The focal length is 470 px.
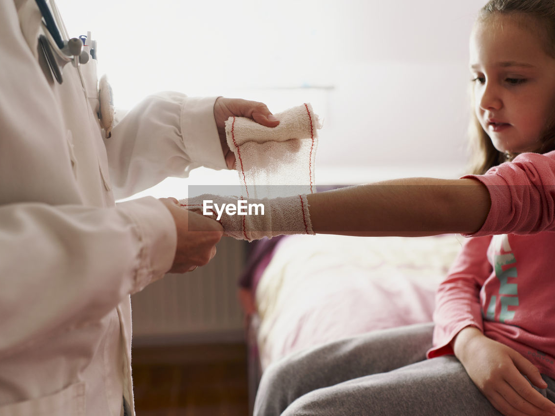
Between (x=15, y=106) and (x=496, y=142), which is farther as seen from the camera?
(x=496, y=142)

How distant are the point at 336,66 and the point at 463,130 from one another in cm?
81

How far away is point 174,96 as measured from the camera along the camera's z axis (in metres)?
0.93

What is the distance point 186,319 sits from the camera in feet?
8.17

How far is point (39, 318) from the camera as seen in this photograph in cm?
47

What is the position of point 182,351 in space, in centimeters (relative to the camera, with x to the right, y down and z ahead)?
(-51, 77, 252)

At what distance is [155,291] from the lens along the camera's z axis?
2.41 metres

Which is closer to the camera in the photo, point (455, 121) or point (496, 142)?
point (496, 142)

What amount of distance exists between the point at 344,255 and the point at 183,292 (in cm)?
108

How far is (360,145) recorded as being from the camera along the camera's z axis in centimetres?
259

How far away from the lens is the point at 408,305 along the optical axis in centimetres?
129

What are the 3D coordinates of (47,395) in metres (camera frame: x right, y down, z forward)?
(-0.27, 0.22, 0.55)

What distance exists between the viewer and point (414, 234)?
74 cm

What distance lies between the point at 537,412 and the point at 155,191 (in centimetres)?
141

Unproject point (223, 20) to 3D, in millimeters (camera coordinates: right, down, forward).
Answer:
(-257, -901, 2241)

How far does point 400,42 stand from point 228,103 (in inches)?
73.1

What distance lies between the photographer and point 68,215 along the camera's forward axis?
1.65 ft

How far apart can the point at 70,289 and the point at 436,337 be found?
0.73 metres

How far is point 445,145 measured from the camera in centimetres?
264

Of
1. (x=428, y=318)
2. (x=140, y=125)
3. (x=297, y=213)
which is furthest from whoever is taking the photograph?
(x=428, y=318)

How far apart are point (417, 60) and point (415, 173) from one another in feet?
1.99

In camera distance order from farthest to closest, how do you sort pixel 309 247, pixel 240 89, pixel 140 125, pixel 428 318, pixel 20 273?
pixel 240 89
pixel 309 247
pixel 428 318
pixel 140 125
pixel 20 273

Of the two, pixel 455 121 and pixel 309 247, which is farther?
pixel 455 121
